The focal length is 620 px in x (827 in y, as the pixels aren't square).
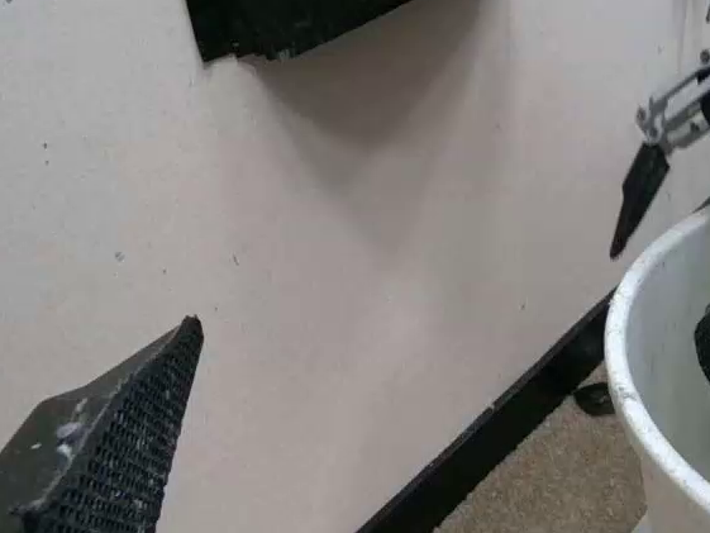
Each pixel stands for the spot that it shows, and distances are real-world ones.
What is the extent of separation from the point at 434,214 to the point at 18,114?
1.138ft

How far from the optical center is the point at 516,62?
615 mm

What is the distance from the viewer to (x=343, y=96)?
1.705 feet

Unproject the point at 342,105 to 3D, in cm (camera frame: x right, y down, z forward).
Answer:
(-0.9, -10.1, 52.0)

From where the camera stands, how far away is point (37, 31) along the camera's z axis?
39.9 centimetres

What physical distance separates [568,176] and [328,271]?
12.39 inches

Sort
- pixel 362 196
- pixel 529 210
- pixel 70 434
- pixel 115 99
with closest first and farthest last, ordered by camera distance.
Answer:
pixel 70 434
pixel 115 99
pixel 362 196
pixel 529 210

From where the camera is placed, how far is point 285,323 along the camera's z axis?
524mm

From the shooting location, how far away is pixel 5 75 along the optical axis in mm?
394

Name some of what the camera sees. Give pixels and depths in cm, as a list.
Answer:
- bin [629,362]: 27.2 cm

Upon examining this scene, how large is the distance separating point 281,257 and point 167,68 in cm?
14.0

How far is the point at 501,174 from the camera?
0.629 m

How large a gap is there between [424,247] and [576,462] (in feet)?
0.812

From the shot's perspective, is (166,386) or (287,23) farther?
(287,23)

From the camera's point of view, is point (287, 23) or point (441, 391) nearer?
point (287, 23)

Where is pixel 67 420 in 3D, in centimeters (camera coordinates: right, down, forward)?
(-4.2, 1.7, 9.4)

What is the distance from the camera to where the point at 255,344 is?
0.513 metres

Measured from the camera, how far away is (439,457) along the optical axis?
644 millimetres
